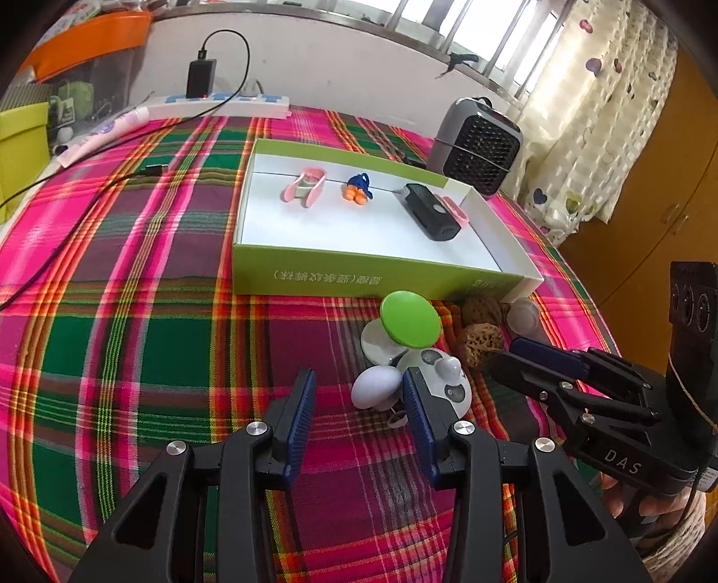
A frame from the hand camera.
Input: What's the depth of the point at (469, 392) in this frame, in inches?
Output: Roughly 5.0 inches
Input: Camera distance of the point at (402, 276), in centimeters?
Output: Roughly 15.8 centimeters
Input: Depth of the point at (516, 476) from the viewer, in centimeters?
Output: Roughly 6.2 centimeters
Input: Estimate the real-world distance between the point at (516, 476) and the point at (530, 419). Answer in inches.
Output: Roughly 4.7 inches
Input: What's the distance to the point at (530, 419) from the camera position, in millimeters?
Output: Roughly 153 millimeters
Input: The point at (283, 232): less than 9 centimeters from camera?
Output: No
